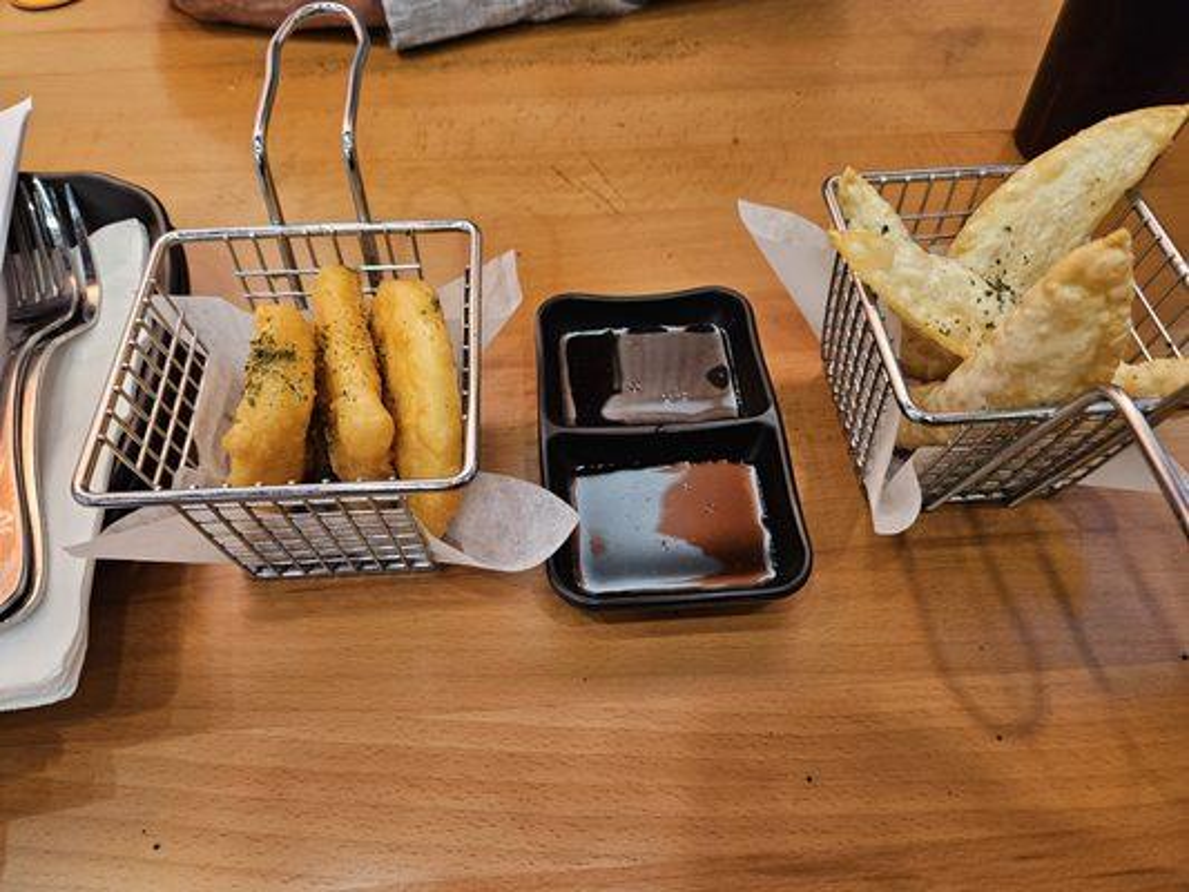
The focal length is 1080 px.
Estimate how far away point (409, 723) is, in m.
0.338
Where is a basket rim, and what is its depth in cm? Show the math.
Pixel: (277, 491)
Opposite edges: (76, 464), (478, 304)
Span in pixels = √((478 − 76)² + (464 − 304)²) = 433 px
True span ≈ 11.9 cm
Depth = focal length × true span / span in pixels = 1080 × 11.9 / 433 = 29.7 cm
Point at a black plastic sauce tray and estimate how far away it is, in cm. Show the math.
Pixel: (665, 453)
Opposite edges: (616, 297), (712, 603)
Span in pixels = √((712 − 616)² + (603 − 297)²) = 321 px
True span ≈ 11.2 cm
Depth = focal length × true span / span in pixels = 1080 × 11.2 / 321 = 37.7 cm
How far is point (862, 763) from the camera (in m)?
0.330
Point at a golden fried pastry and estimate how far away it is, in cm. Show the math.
Pixel: (420, 393)
Opposite edges: (404, 279), (442, 534)
Span in pixels = √((442 − 404)² + (534 − 279)²) = 258 px
True span ≈ 8.0 cm
Depth = focal length × true span / span in pixels = 1080 × 8.0 / 258 = 33.5 cm
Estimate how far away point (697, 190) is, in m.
0.491
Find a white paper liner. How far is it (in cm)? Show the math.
Pixel: (485, 502)
Opposite edges: (74, 547), (569, 507)
Span in pixels = √((569 − 74)² + (547 − 507)²) = 497 px
True span ≈ 15.9 cm
Depth = focal length × true span / span in pixels = 1080 × 15.9 / 497 = 34.6 cm
